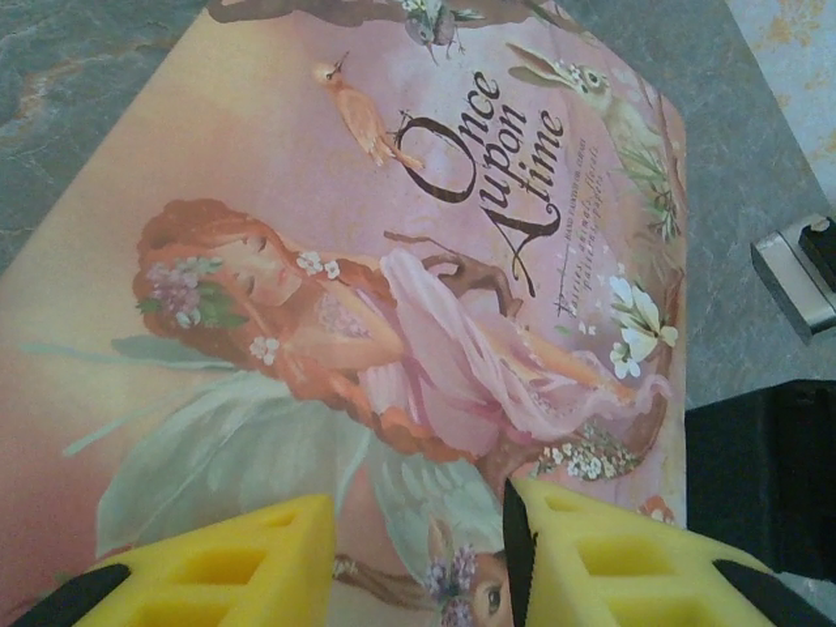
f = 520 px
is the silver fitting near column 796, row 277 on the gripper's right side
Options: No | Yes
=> Yes
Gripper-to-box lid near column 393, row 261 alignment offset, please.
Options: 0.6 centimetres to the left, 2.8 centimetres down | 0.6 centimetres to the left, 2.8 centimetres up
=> 0.6 centimetres to the left, 2.8 centimetres up
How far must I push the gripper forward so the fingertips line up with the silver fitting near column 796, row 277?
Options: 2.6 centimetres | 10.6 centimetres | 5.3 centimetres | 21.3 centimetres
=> 10.6 centimetres
